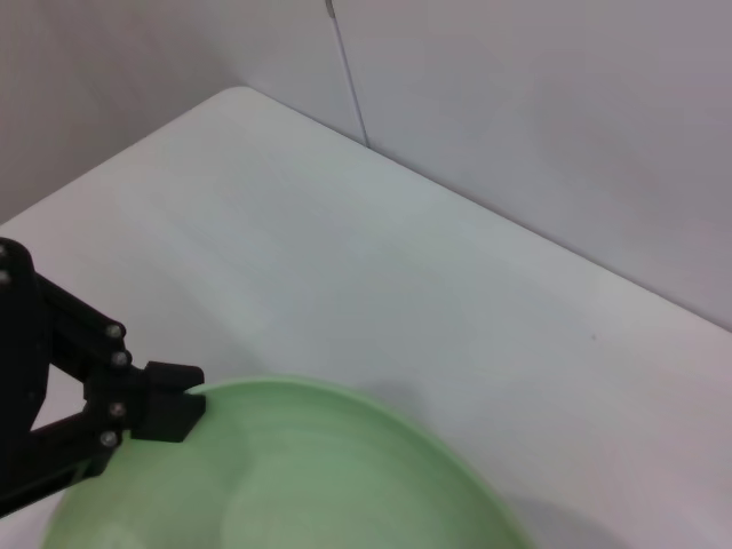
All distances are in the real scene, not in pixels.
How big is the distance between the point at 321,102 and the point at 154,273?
0.21 m

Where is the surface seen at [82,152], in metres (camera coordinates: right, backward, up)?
(-0.468, -1.126, 0.199)

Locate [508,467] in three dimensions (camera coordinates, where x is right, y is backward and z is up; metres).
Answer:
(0.072, -0.374, -0.103)

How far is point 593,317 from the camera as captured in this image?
432 mm

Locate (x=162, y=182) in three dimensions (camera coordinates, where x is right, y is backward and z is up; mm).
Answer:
(-193, -639, 86)

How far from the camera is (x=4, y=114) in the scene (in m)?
1.02

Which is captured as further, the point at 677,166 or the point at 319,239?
the point at 319,239

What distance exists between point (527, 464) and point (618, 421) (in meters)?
0.06

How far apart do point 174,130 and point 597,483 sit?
0.53 m

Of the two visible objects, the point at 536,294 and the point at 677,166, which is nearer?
the point at 677,166

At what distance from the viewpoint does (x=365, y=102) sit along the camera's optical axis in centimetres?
56.9

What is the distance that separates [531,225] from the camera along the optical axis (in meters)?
0.50

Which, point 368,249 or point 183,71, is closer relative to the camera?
point 368,249

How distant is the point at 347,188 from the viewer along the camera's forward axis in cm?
57.5

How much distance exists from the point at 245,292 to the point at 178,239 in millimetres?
100

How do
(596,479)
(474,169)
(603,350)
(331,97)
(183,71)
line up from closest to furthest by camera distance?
(596,479), (603,350), (474,169), (331,97), (183,71)

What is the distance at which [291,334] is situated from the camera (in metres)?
0.47

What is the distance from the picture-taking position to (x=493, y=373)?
1.373 feet

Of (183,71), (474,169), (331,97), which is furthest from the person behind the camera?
(183,71)

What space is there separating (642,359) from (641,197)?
0.09 m

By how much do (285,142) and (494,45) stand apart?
277 millimetres

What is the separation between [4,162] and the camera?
1.05 meters

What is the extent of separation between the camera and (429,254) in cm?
50.0
